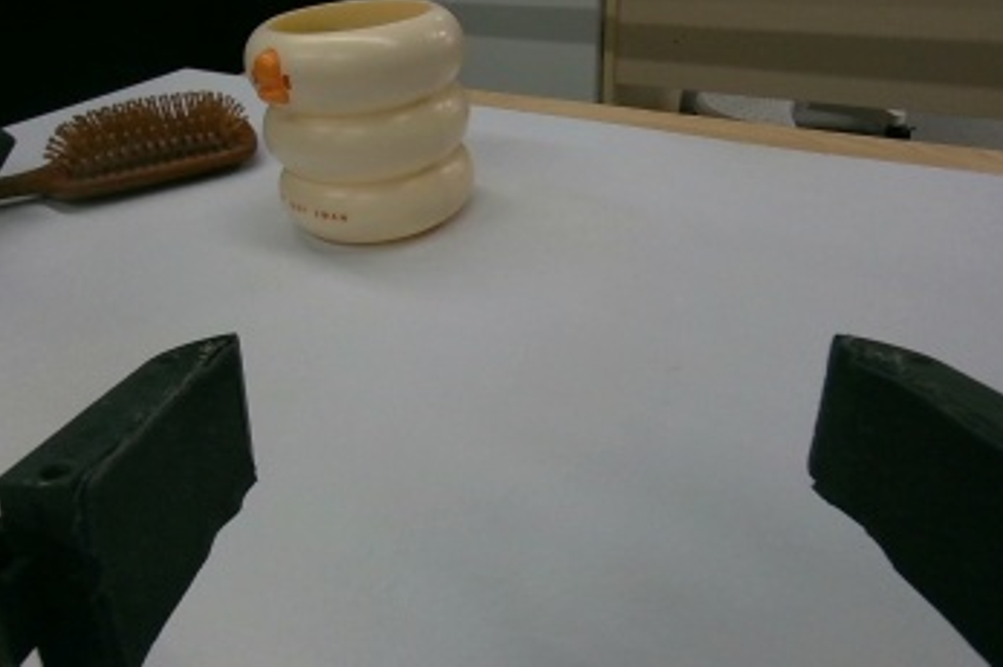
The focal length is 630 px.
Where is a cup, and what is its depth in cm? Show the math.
Position in the image: (362, 116)
Edge pixels: (265, 132), (469, 110)
Span in pixels = √((469 − 265)² + (132 − 110)²) = 205 px
Real span ≈ 9.8 cm
Depth = focal length × real span / span in pixels = 630 × 9.8 / 205 = 30.1 cm
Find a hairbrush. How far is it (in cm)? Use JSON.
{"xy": [134, 140], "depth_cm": 39.5}
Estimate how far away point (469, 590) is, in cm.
16.4
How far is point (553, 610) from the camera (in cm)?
15.7
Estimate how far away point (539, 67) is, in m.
1.513
